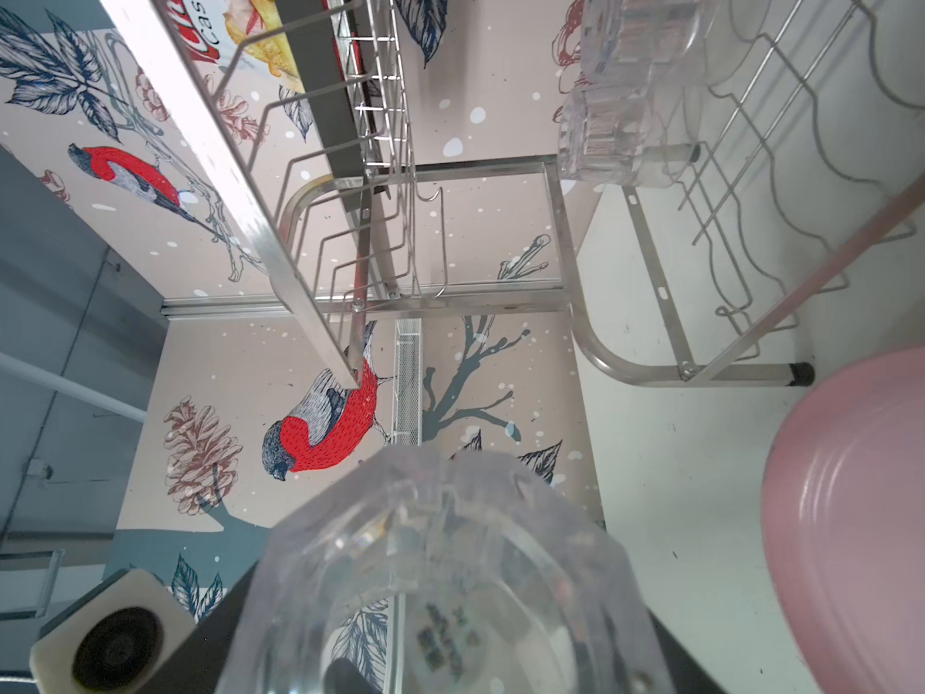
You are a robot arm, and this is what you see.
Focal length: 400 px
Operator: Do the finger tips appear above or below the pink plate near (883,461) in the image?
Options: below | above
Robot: below
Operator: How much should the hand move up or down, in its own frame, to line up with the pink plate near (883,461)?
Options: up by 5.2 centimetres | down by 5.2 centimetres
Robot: down by 5.2 centimetres
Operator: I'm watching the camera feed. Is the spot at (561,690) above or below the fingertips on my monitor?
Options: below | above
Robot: below
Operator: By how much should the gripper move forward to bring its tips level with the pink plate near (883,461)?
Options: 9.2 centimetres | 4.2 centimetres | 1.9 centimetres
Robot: 9.2 centimetres
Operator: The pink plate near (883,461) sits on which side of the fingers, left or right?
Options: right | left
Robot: right
